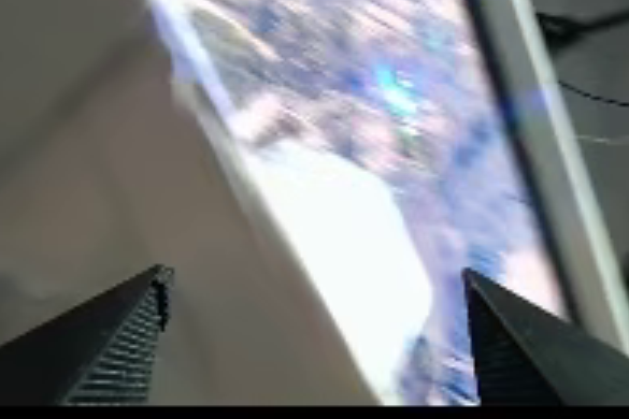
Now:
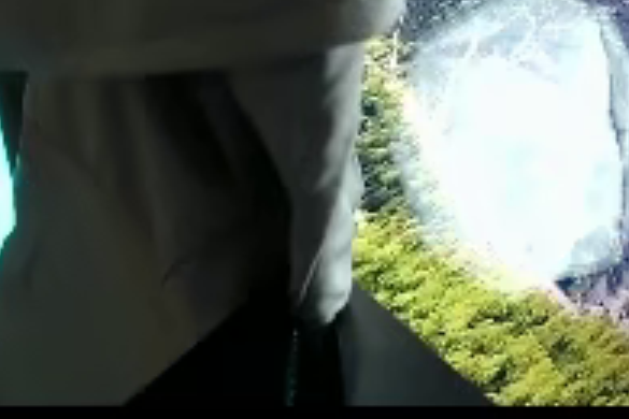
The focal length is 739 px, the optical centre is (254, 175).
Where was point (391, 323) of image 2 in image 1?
on the gripper
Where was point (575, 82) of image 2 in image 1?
[369, 253]
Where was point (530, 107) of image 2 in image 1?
[333, 274]
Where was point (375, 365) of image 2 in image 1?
on the gripper
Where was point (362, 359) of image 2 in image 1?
on the gripper
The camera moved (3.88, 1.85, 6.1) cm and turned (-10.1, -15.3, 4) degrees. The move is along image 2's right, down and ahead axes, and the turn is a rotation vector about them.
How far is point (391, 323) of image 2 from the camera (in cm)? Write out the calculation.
Match in image 1: it moves with the camera, so can't triangulate
Estimated depth ≈ 13.0 cm
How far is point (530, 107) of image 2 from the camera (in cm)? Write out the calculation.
Match in image 1: (333, 274)
Lens distortion: small
With the camera's turn undone = (333, 274) rotated by (10.1, 15.3, -4) degrees = (545, 131)
Parallax in y = 131 - 107 = 24 px
Pixels from centre = 131 - 175 = -44 px
Depth = (focal length × move down - pixels from centre × move ahead) / parallax = (739 × 1.85 - (-44) × 6.1) / 24 = (1367.15 - (-268.4)) / 24 = 1635.55 / 24 = 68.1 cm
